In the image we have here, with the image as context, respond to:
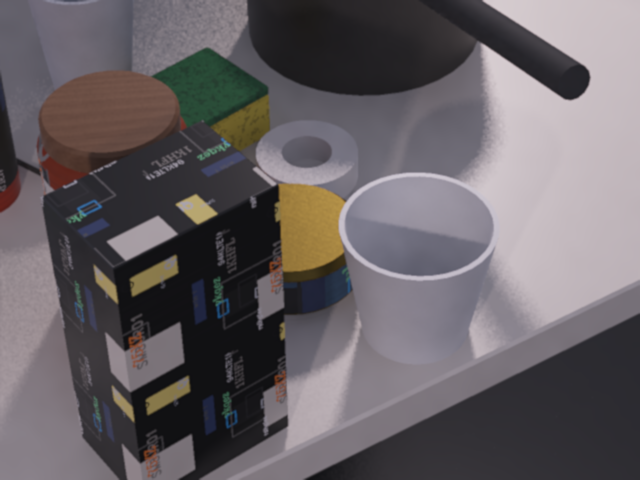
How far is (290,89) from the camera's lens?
107.5 cm

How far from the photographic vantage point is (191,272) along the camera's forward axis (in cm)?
73.0

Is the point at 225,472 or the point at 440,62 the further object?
the point at 440,62

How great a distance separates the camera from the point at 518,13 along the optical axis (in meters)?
1.14

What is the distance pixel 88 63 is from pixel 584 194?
32.9 cm

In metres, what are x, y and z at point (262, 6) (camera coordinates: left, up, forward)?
(0.039, 0.158, 1.063)

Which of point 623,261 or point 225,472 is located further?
point 623,261

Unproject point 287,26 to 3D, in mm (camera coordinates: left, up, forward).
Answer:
(22, 143, 1051)

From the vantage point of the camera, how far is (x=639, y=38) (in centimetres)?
111.4

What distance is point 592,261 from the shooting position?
37.22 inches

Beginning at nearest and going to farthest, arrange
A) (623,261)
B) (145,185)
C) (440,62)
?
(145,185)
(623,261)
(440,62)

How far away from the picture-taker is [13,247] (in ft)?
3.15

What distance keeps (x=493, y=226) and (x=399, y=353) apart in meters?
0.09

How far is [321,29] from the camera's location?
1037 millimetres

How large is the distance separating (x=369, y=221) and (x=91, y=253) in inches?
8.77

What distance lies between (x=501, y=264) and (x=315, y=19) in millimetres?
214

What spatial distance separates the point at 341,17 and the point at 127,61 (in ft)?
0.47

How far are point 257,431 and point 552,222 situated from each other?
0.25 metres

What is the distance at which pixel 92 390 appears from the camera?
796 millimetres

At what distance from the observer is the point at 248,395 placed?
81.2 centimetres

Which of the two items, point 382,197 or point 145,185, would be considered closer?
point 145,185

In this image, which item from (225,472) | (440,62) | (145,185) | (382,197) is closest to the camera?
(145,185)

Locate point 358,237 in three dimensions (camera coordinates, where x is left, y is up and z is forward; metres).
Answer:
(-0.022, 0.001, 0.883)
